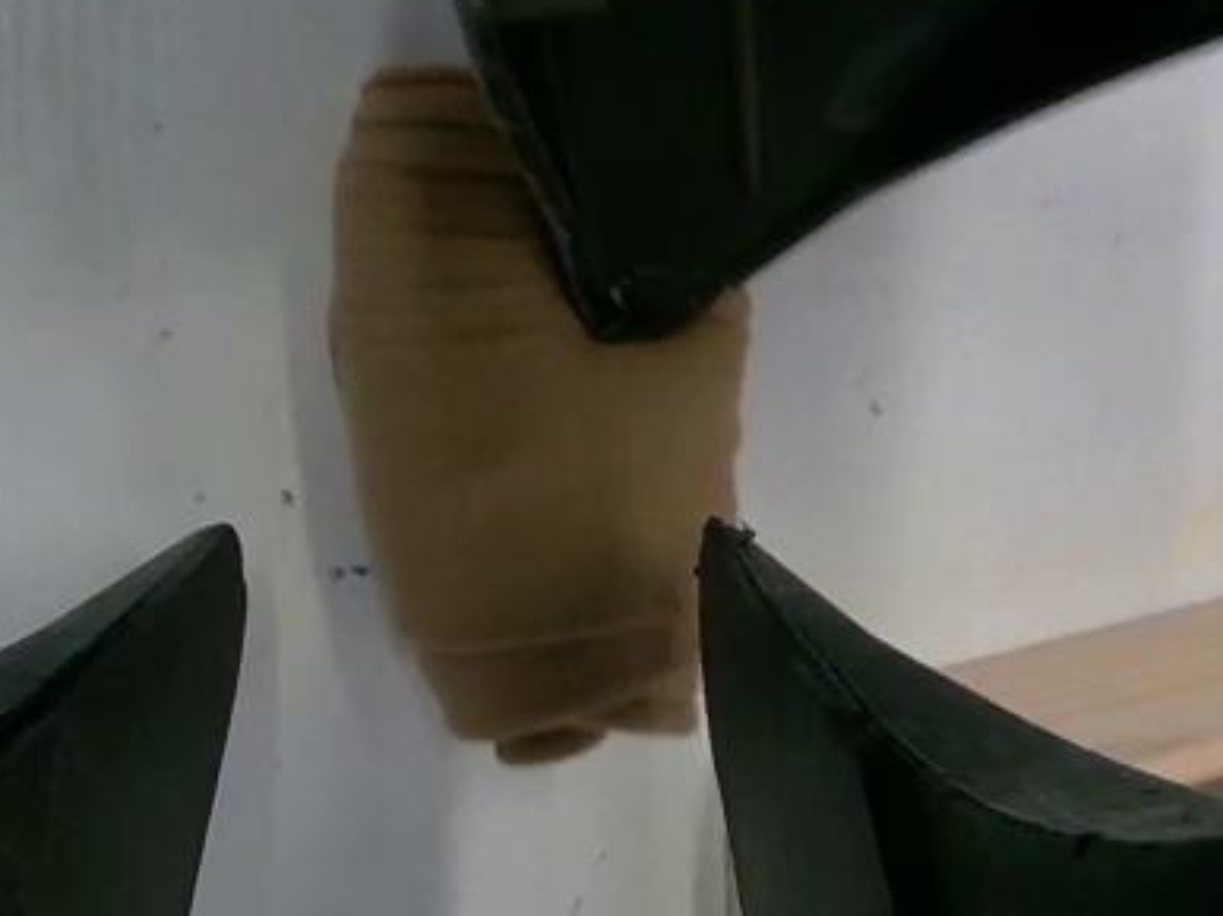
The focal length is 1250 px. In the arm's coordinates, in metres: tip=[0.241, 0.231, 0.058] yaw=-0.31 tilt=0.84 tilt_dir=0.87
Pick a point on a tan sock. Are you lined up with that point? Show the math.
Tan sock: pixel (541, 472)
Going straight down, the gripper lands at: (422, 531)
Offset right in the picture ≈ 0.014 m
Offset up in the picture ≈ 0.009 m
Picture right, in the arm's axes = (cos(yaw), sin(yaw)) = (cos(-0.31), sin(-0.31)) = (0.952, -0.305)
Picture up, in the arm's axes = (-sin(yaw), cos(yaw)) = (0.305, 0.952)
Move = offset right × picture right + offset up × picture up = 0.014 × (0.952, -0.305) + 0.009 × (0.305, 0.952) = (0.016, 0.004) m
New position = tip + move = (0.241, 0.231) + (0.016, 0.004) = (0.257, 0.235) m
Length of the move = √(0.016² + 0.004²) = 0.016 m
Lined up (within 0.02 m)? 0.016 < 0.02, so yes
